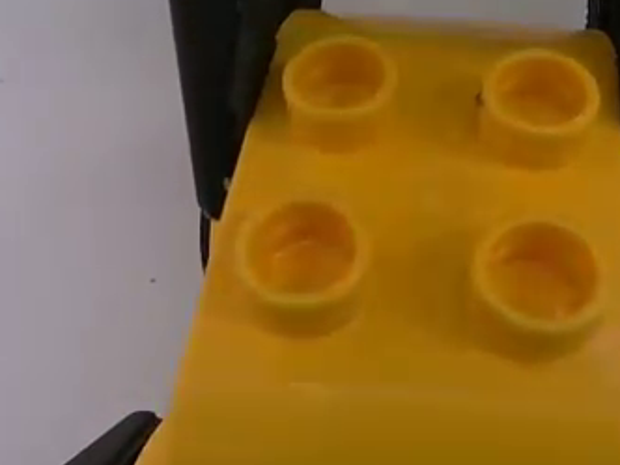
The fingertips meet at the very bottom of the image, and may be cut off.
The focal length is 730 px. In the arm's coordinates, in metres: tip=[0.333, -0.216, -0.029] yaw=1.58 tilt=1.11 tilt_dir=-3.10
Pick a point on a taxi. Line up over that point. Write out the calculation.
Taxi: at (437, 335)
Spot straight below the gripper: (398, 449)
Offset right in the image ≈ 0.006 m
Offset up in the image ≈ -0.007 m (as if seen from straight overhead; perspective puts the point's pixel above the landing spot)
Image right, in the arm's axes = (cos(yaw), sin(yaw)) = (cos(1.58), sin(1.58)) = (-0.009, 1.000)
Image up, in the arm's axes = (-sin(yaw), cos(yaw)) = (-1.000, -0.009)
Move = offset right × image right + offset up × image up = 0.006 × (-0.009, 1.000) + (-0.007) × (-1.000, -0.009) = (0.007, 0.006) m
New position = tip + move = (0.333, -0.216) + (0.007, 0.006) = (0.340, -0.210) m
Length of the move = √(0.007² + 0.006²) = 0.009 m
Lined up already (within 0.02 m)? 0.009 < 0.02, so yes
